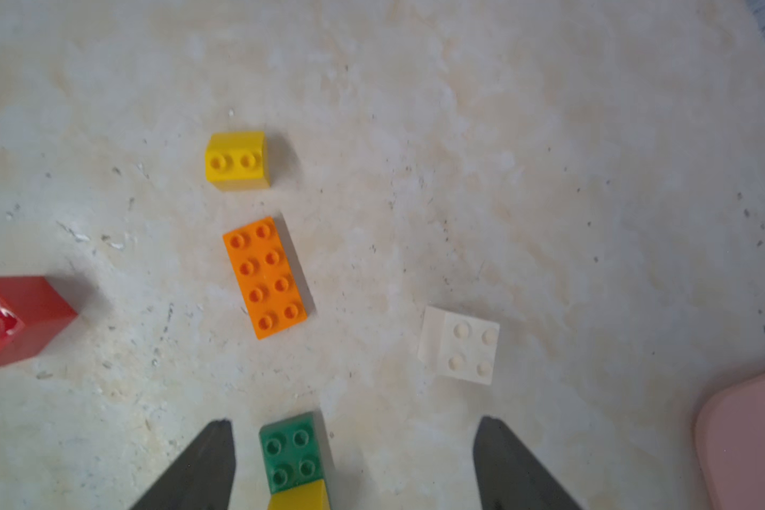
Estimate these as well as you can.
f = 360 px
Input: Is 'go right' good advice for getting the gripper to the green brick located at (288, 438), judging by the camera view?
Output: No
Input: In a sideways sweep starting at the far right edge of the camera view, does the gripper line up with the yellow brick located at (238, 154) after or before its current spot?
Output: After
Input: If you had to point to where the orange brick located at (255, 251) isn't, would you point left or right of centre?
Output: Right
